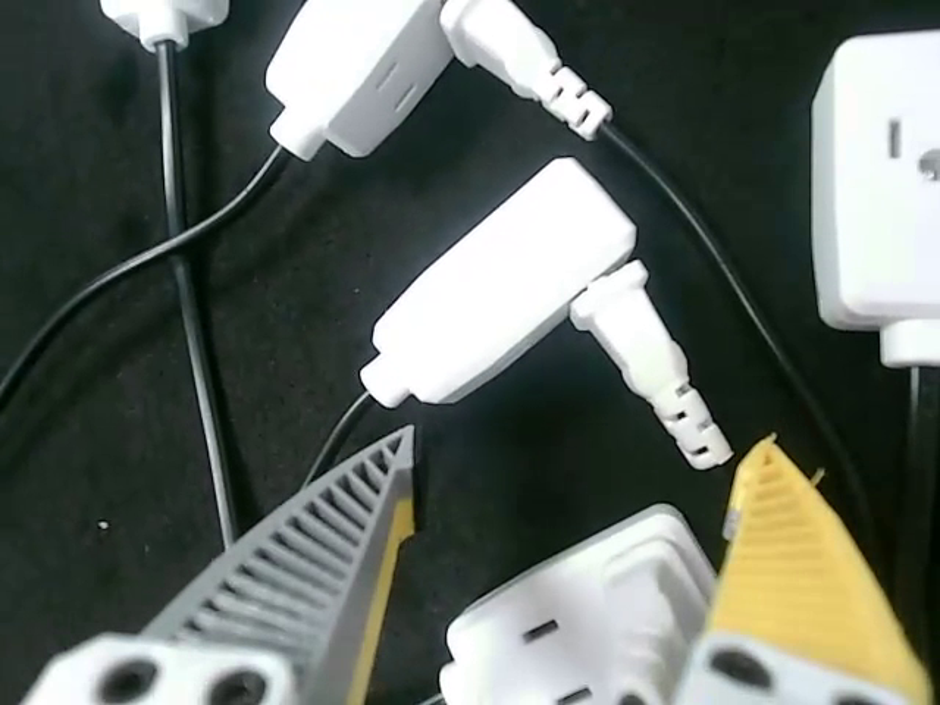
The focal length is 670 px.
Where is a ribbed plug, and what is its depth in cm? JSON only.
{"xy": [514, 52], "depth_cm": 12.8}
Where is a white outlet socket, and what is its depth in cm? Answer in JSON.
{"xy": [579, 632], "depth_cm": 11.5}
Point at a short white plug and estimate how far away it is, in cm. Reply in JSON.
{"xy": [654, 366], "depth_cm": 11.8}
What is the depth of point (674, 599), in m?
0.110
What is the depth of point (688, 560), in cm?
11.5
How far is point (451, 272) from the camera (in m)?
0.117
